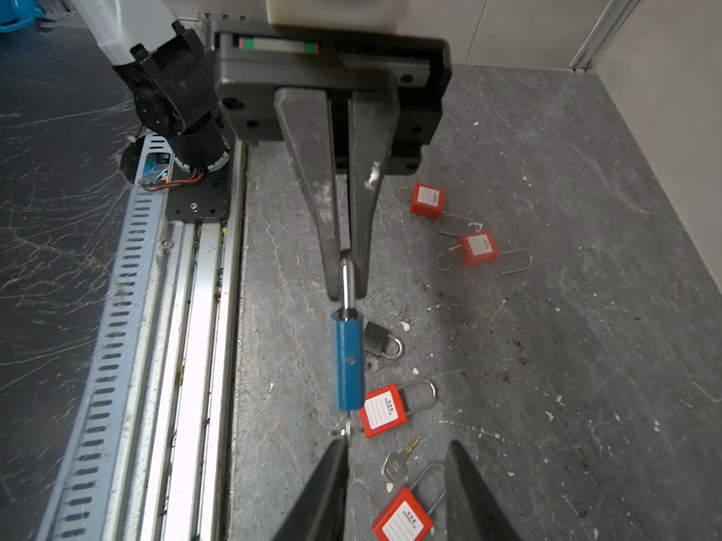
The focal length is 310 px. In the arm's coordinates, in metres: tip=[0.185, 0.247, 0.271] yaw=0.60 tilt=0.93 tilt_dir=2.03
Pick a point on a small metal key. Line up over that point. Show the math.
Small metal key: pixel (396, 461)
Going straight down, the gripper lands at: (348, 442)
Offset right in the image: about 0.050 m
Offset up in the image: about -0.019 m
Image right, in the arm's axes = (cos(yaw), sin(yaw)) = (cos(0.60), sin(0.60)) = (0.825, 0.565)
Image up, in the arm's axes = (-sin(yaw), cos(yaw)) = (-0.565, 0.825)
Move = offset right * image right + offset up * image up = 0.050 * (0.825, 0.565) + (-0.019) * (-0.565, 0.825) = (0.052, 0.013) m
Target = tip + move = (0.185, 0.247) + (0.052, 0.013) = (0.237, 0.260) m
Distance to move = sqrt(0.052^2 + 0.013^2) = 0.054 m
Lined up before the move (within 0.02 m)? 0.054 >= 0.02, so no
